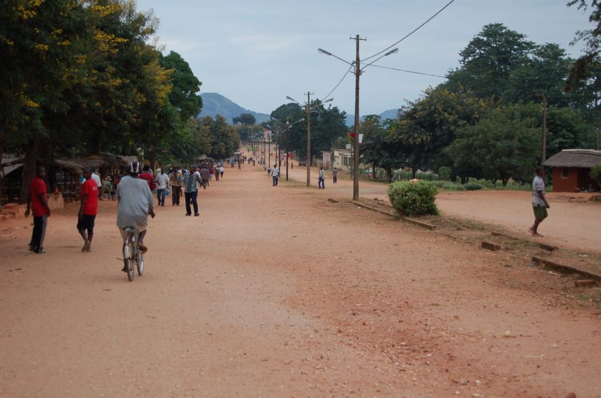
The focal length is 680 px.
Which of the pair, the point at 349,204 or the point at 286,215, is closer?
the point at 286,215

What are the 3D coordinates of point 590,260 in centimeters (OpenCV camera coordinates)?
(524, 111, 1225)

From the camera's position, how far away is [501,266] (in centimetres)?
1176

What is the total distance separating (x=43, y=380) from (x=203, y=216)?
60.0ft

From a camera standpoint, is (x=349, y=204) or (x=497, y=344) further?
(x=349, y=204)

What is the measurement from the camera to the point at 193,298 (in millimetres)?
8820

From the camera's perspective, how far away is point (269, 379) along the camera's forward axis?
5.57 meters

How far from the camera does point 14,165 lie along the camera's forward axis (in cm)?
3241

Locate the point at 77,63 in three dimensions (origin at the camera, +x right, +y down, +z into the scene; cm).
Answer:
(-526, -321, 1602)

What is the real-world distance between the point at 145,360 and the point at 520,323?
4.07 meters

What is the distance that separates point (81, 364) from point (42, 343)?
2.82 feet

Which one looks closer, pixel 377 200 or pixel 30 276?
pixel 30 276

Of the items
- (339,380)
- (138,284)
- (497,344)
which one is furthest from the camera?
(138,284)

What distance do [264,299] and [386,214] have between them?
47.3 ft

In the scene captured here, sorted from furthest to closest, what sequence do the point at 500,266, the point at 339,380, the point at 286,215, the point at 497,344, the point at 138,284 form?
the point at 286,215, the point at 500,266, the point at 138,284, the point at 497,344, the point at 339,380

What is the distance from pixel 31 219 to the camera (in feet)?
68.7

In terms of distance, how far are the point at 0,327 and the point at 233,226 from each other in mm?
12422

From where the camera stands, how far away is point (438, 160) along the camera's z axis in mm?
62000

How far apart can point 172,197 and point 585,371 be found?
2543 cm

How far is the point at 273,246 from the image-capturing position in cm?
1482

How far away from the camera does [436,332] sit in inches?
282

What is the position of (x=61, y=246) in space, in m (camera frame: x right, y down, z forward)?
(-5.06, 1.01, 14.34)

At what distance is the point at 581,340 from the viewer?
6.69m
